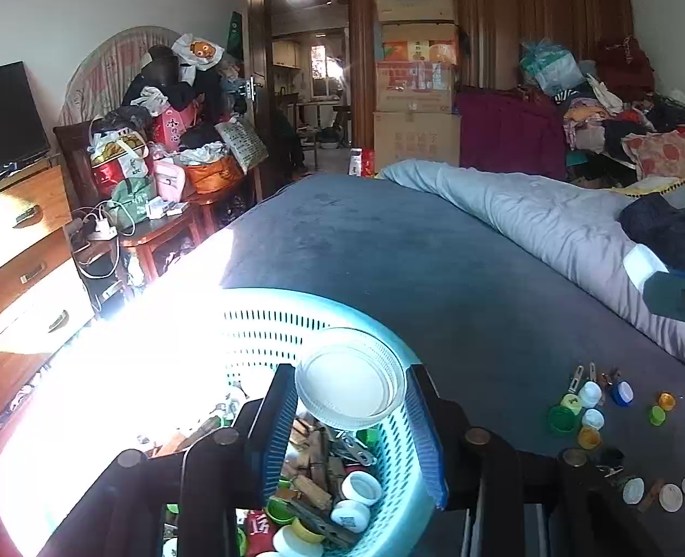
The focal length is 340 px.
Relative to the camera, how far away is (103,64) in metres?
1.197

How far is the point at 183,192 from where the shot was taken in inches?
62.44

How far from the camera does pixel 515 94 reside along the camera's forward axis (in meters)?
1.645

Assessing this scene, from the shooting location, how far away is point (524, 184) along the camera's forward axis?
3.506 ft

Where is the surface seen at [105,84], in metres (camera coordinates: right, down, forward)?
(-1.299, -1.057, 1.259)

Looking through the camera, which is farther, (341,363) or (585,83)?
(585,83)

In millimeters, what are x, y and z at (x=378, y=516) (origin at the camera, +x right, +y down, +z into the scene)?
(29, 196, 226)

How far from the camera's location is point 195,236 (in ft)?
5.243

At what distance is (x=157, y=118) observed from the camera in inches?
57.65

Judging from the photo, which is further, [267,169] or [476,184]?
[267,169]

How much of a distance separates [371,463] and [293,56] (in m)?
5.126

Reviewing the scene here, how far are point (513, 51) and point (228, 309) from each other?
2364mm

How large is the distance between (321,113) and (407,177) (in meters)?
3.650

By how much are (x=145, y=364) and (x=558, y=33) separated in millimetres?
2646

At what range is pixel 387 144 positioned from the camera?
5.697ft

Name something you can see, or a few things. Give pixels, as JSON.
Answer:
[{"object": "clear round lid", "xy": [349, 379]}]

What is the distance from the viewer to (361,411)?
0.395 ft

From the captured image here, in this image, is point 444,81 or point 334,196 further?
point 444,81
